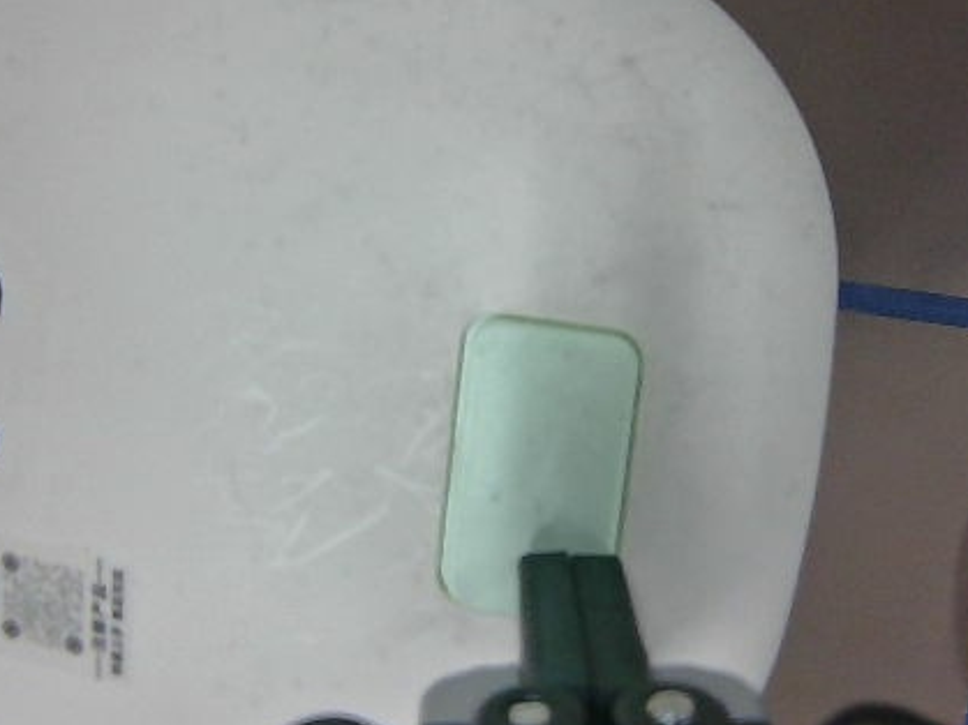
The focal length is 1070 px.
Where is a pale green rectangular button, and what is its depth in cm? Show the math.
Pixel: (548, 389)
Opposite edges: (451, 458), (623, 478)
Apparent size = √((623 - 451)² + (478 - 458)²) = 173 px
Physical size ≈ 2.9 cm
Distance from the camera = focal length × physical size / apparent size = 1070 × 2.9 / 173 = 17.9 cm
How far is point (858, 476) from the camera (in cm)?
36.9
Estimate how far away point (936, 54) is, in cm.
34.8
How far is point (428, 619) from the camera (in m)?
0.19
